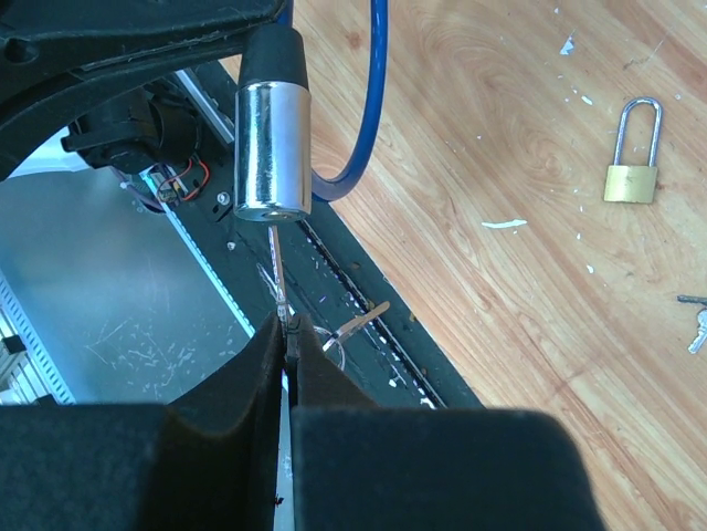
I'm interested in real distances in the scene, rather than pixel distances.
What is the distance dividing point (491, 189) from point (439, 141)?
0.060 meters

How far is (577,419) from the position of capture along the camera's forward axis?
0.400m

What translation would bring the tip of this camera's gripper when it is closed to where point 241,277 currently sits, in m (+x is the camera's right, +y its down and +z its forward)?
(-0.102, -0.006, 0.359)

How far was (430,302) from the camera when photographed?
17.06 inches

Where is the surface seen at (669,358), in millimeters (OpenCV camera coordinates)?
(231, 68, 369)

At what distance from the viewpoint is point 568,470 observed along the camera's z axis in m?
0.033

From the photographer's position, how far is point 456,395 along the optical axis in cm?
44.5

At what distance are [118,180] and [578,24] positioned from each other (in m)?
0.504

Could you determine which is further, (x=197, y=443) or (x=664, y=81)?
(x=664, y=81)

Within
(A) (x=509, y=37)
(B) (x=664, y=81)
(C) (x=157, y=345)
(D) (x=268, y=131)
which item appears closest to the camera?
(D) (x=268, y=131)

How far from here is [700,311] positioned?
14.08 inches

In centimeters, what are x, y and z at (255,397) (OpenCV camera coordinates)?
(-1.7, 2.3, 8.1)

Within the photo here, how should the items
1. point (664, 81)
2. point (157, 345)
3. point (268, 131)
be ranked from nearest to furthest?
point (268, 131), point (664, 81), point (157, 345)

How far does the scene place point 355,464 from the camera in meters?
0.032

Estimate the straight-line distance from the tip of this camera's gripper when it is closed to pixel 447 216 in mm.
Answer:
293

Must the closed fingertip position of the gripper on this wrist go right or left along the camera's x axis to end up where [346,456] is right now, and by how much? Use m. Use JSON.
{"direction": "right", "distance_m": 0.019}

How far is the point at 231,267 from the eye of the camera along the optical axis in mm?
511

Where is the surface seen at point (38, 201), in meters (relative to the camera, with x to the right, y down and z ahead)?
(-0.451, -0.091, 0.636)

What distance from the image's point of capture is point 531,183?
1.272 ft

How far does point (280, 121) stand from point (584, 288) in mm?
320

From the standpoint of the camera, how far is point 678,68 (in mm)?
342

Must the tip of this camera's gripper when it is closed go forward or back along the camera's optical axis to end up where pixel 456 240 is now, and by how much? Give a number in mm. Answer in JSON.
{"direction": "forward", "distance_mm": 269}

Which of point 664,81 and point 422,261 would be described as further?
point 422,261

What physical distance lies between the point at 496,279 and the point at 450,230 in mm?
56

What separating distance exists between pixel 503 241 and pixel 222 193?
0.284 meters

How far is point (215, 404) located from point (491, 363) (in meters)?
0.375

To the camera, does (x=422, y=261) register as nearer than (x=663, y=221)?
No
